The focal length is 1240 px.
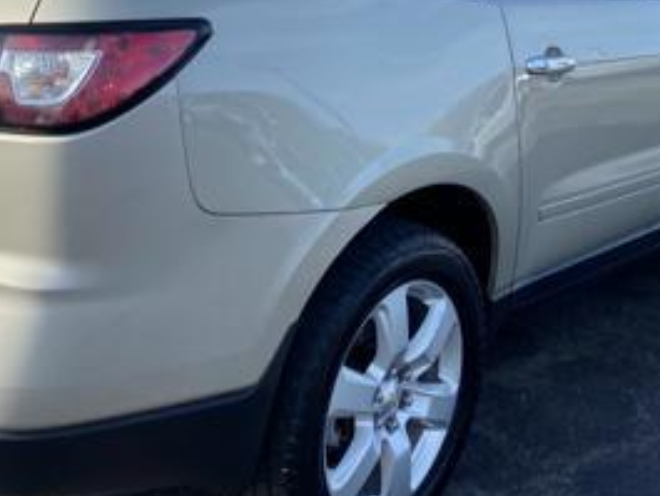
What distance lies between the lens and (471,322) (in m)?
3.10

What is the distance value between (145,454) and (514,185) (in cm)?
126

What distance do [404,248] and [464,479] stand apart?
36.0 inches

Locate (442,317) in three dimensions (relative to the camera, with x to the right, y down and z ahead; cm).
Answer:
(27, 16, 299)

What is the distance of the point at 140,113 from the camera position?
2113 mm

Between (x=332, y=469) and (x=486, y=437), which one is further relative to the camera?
(x=486, y=437)

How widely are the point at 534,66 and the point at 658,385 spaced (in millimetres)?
1429

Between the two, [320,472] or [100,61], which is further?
[320,472]

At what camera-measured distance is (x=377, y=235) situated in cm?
272

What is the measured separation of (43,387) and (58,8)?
650 mm

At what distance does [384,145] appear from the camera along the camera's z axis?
260 cm

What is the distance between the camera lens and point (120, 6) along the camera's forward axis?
211 centimetres

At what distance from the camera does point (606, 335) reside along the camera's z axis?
448cm

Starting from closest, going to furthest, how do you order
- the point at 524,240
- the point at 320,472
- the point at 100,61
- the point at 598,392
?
the point at 100,61, the point at 320,472, the point at 524,240, the point at 598,392

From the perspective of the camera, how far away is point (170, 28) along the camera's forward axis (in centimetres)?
216

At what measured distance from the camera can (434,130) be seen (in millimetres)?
2744

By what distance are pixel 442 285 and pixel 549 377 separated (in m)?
1.25

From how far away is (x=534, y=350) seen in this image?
4.29 m

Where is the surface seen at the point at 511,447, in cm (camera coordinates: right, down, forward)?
(51, 56, 358)

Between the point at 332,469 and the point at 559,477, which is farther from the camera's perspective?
the point at 559,477

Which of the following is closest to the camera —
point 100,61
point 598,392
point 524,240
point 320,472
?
point 100,61

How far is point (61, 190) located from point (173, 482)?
679 mm

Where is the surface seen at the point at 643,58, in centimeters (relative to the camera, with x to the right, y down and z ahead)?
(93, -56, 367)
